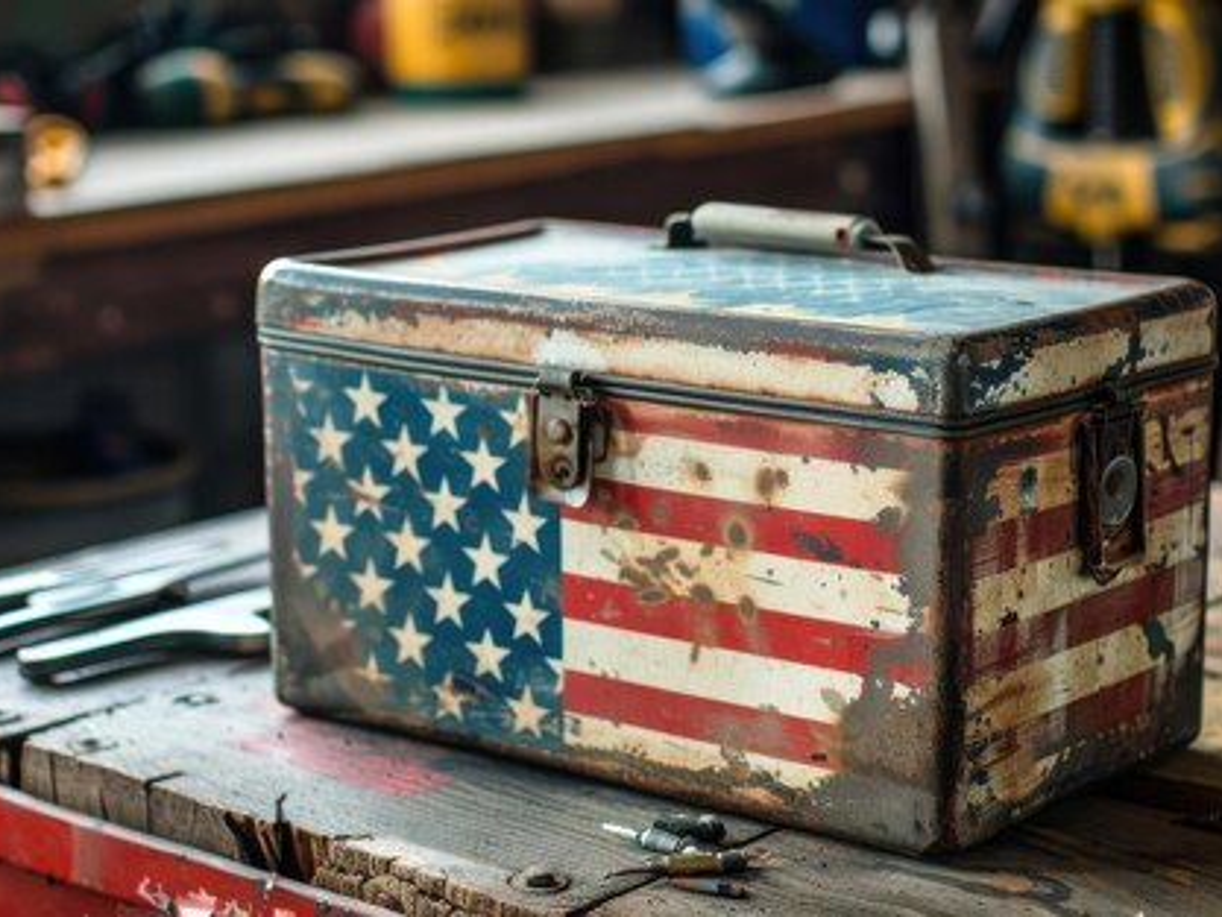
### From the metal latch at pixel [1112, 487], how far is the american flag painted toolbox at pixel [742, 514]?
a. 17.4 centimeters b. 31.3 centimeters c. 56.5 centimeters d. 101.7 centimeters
a

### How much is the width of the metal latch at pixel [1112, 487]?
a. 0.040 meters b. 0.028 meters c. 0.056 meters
b

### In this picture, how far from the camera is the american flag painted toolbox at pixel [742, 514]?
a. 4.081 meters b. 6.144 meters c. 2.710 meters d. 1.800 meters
d

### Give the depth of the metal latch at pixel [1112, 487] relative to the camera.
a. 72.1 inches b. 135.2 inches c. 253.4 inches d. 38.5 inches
a

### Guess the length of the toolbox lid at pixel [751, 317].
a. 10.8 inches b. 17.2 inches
b

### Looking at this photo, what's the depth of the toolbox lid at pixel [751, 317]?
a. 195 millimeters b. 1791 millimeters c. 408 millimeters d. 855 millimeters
b

